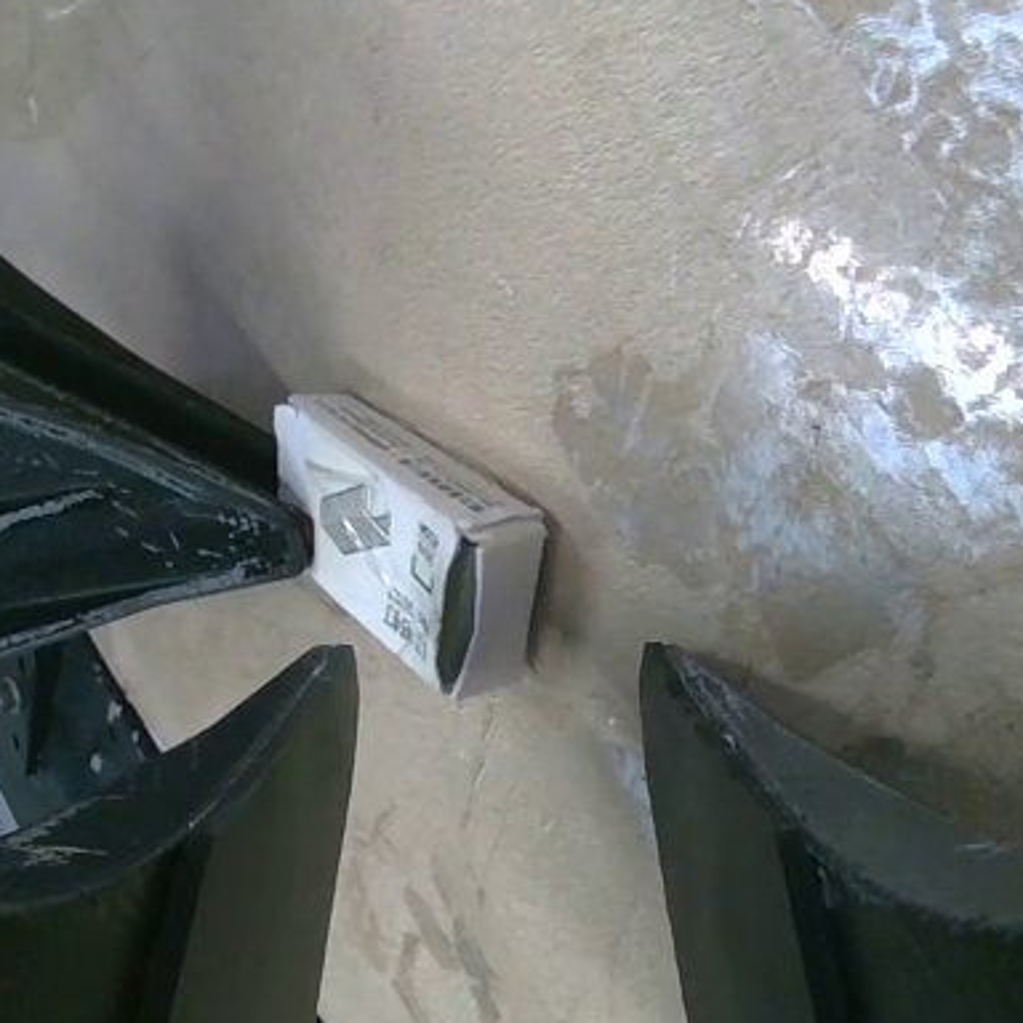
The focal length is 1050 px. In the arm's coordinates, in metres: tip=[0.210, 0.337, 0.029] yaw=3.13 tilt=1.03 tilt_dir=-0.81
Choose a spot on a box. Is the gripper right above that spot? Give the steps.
Box: pixel (427, 550)
Where the gripper would land: (594, 639)
Error right in the picture ≈ -0.019 m
Error up in the picture ≈ 0.013 m
Picture right, in the arm's axes = (cos(yaw), sin(yaw)) = (cos(3.13), sin(3.13)) = (-1.000, 0.012)
Picture up, in the arm's axes = (-sin(yaw), cos(yaw)) = (-0.012, -1.000)
Move = error right × picture right + error up × picture up = -0.019 × (-1.000, 0.012) + 0.013 × (-0.012, -1.000) = (0.019, -0.013) m
New position = tip + move = (0.210, 0.337) + (0.019, -0.013) = (0.229, 0.324) m
Length of the move = √(0.019² + (-0.013)²) = 0.023 m
Lined up (within 0.02 m)? 0.023 ≥ 0.02, so no
